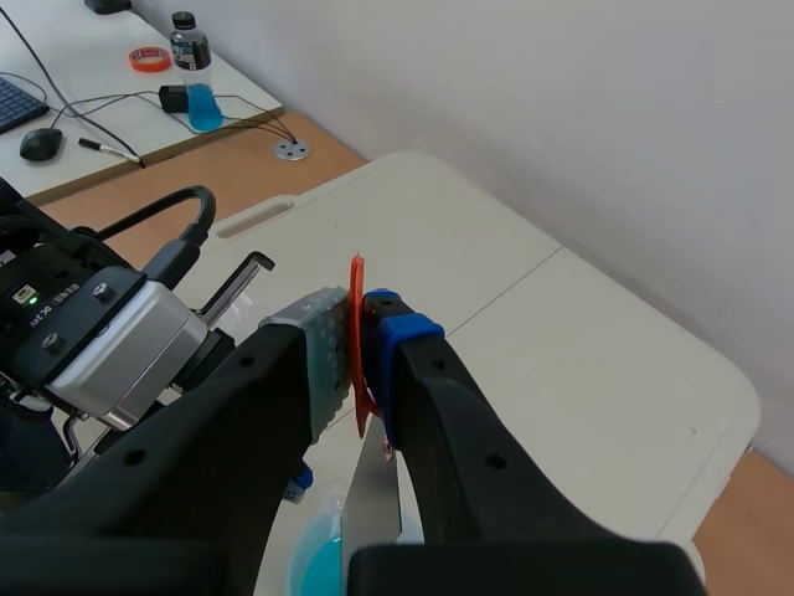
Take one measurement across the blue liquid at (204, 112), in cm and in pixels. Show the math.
Real size: about 9.2 cm
Edge pixels: (203, 85), (206, 131)
Apparent size = sqrt((206 - 203)^2 + (131 - 85)^2) = 46 px
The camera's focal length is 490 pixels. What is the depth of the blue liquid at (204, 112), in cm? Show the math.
Distance from the camera = focal length * real size / apparent size = 490 * 9.2 / 46 = 98.0 cm
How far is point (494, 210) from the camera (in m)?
0.648
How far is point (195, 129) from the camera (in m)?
1.038
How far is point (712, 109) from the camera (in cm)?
53.7
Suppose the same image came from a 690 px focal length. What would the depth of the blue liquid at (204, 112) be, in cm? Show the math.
Distance from the camera = focal length * real size / apparent size = 690 * 9.2 / 46 = 138.0 cm
